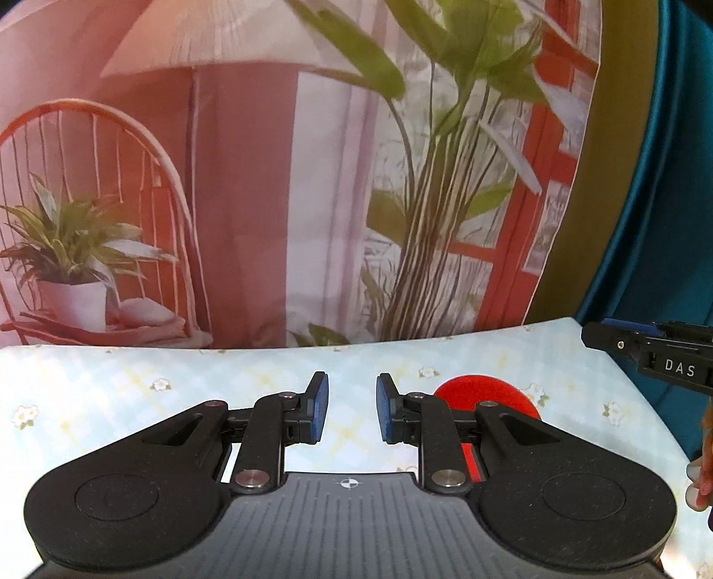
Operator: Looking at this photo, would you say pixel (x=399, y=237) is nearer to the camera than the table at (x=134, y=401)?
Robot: no
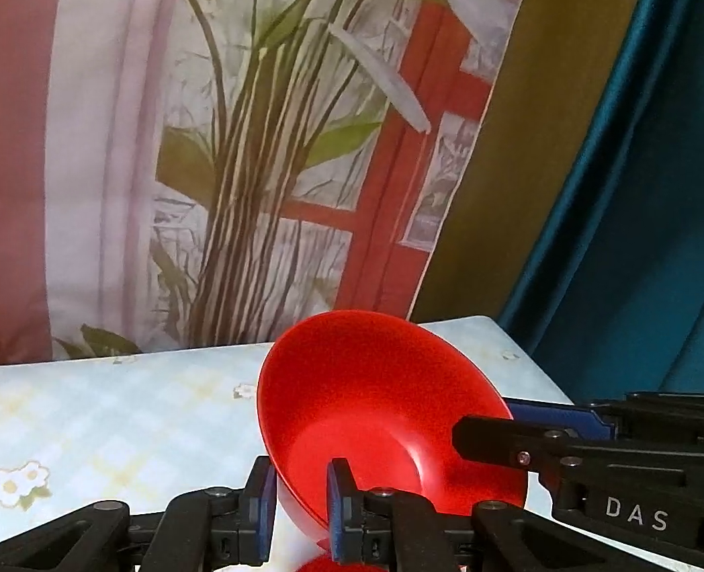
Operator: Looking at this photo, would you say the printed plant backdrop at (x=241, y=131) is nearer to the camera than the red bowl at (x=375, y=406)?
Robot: no
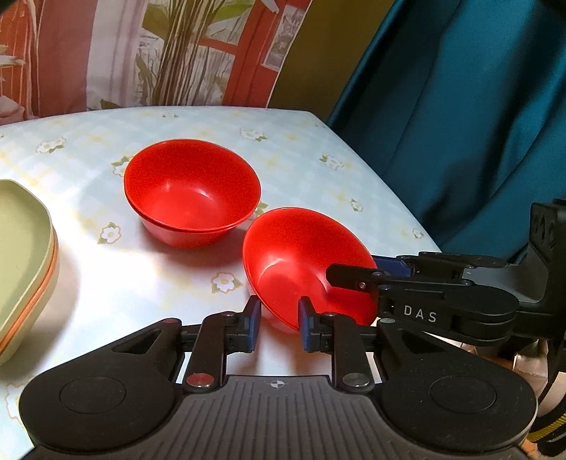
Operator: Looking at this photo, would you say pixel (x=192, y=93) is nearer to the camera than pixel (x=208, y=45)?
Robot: no
